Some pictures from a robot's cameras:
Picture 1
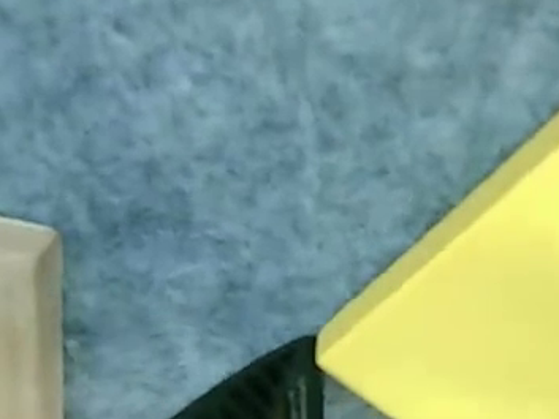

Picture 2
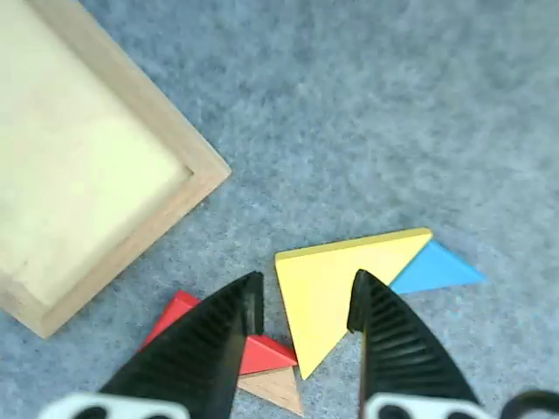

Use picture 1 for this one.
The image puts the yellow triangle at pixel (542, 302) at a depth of ten centimetres.
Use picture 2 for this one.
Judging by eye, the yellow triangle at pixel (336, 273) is seventeen centimetres from the camera.
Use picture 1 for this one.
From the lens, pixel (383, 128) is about ten centimetres away.
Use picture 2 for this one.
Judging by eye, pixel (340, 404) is twenty-one centimetres from the camera.
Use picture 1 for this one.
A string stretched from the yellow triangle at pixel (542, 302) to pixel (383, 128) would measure three centimetres.
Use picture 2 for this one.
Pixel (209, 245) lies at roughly eighteen centimetres from the camera.
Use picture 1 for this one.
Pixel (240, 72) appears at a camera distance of ten centimetres.
